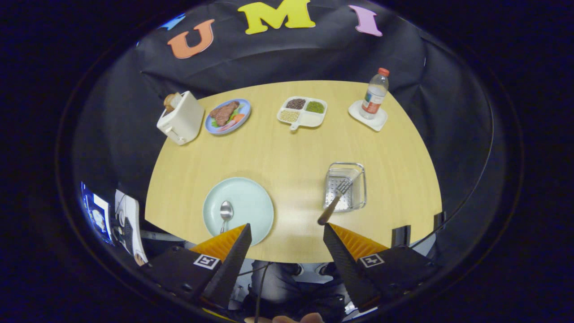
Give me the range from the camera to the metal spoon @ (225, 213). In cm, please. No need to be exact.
33 cm
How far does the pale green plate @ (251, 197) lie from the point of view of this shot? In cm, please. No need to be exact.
35 cm
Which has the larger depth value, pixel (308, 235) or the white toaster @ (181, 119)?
the white toaster @ (181, 119)
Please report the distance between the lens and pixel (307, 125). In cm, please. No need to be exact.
44 cm
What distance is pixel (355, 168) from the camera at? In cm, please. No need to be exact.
36 cm
